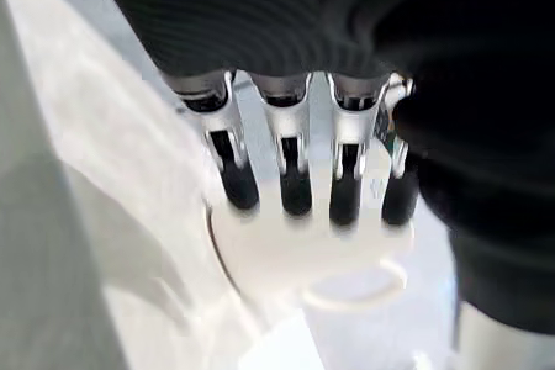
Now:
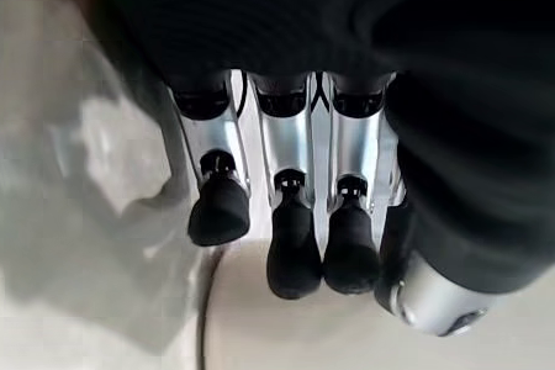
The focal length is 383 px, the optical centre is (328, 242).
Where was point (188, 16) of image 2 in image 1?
on the gripper
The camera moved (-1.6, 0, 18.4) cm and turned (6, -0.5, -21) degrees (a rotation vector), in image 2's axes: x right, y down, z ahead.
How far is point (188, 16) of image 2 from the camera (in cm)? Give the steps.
Same point in image 1: it moves with the camera, so can't triangulate
Depth by eye ≈ 7.2 cm
